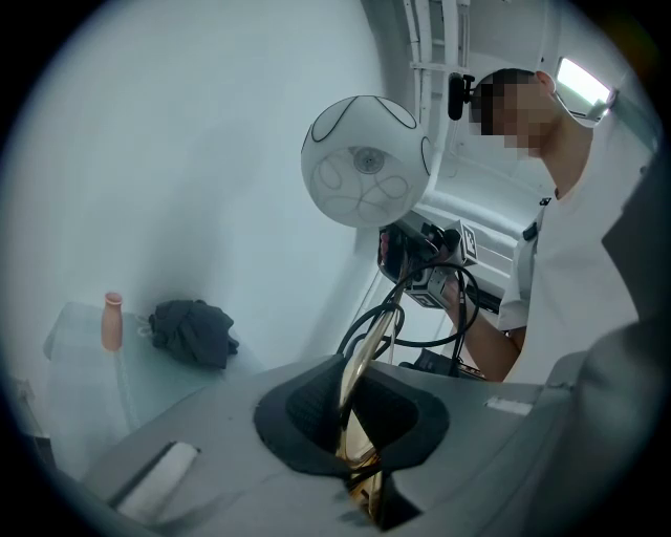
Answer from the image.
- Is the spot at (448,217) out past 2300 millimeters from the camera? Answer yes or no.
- No.
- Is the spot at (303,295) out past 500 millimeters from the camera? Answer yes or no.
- Yes.
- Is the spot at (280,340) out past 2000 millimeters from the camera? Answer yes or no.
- No.
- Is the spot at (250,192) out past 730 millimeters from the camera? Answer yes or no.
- No.
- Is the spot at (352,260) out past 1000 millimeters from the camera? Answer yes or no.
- Yes.
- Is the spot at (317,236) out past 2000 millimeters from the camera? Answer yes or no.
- No.
